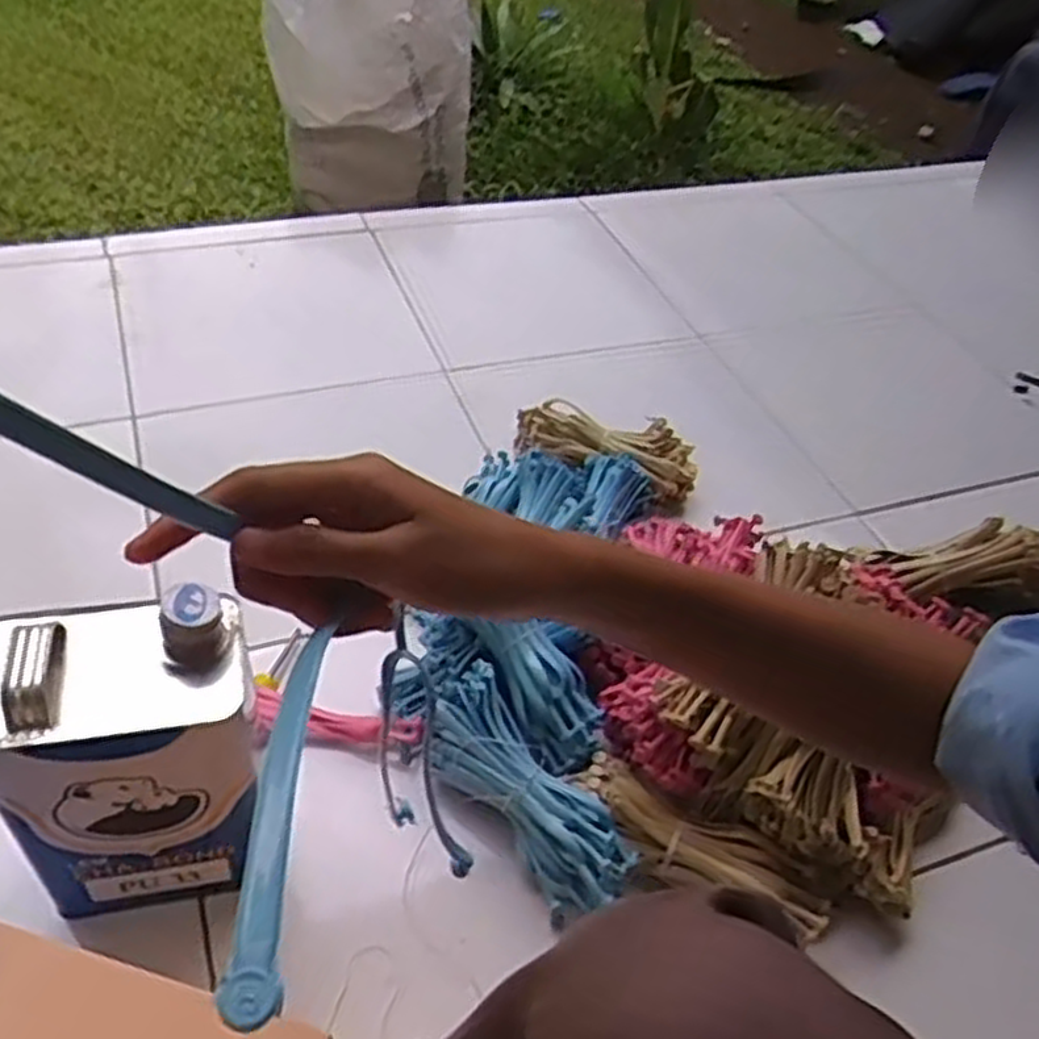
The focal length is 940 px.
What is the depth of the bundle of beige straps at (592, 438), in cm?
112.8
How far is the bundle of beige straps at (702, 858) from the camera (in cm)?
76.9
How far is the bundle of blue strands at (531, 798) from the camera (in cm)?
78.1
